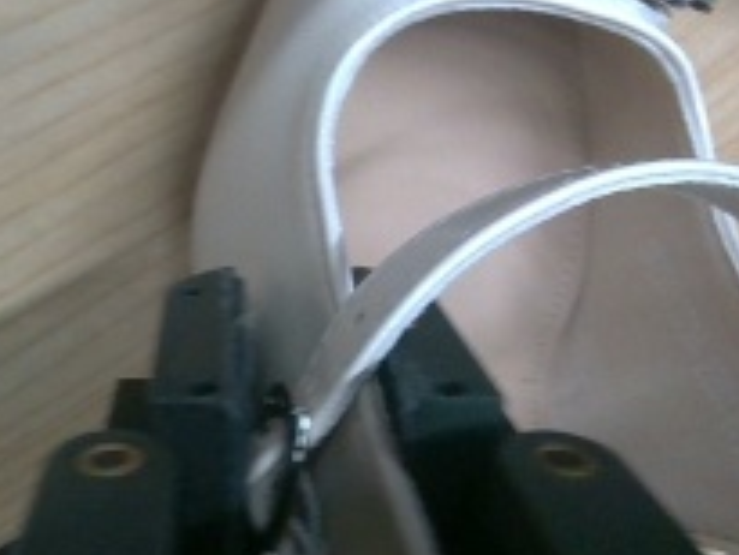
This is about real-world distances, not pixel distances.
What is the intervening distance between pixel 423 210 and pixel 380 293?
70mm

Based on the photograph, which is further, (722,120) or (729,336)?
(722,120)

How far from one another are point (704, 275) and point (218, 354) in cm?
8.8

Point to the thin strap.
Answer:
(600, 189)

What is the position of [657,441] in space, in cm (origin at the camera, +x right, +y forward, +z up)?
(4.5, 13.6, -2.7)

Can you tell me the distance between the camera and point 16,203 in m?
0.123

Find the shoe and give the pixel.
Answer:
(538,207)

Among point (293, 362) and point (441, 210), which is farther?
point (441, 210)

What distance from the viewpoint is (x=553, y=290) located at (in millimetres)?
164

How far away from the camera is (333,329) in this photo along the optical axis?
0.088m

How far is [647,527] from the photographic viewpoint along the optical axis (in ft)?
0.221

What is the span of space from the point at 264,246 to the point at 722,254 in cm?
7.4

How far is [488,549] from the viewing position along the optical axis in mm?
73

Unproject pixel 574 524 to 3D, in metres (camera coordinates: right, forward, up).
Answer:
(0.016, 0.067, -0.020)

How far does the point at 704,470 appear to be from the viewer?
0.410 feet

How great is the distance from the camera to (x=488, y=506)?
74mm

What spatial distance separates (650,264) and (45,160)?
4.19 inches

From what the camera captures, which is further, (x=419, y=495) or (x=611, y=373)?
(x=611, y=373)

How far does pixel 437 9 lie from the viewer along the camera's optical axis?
0.106 meters
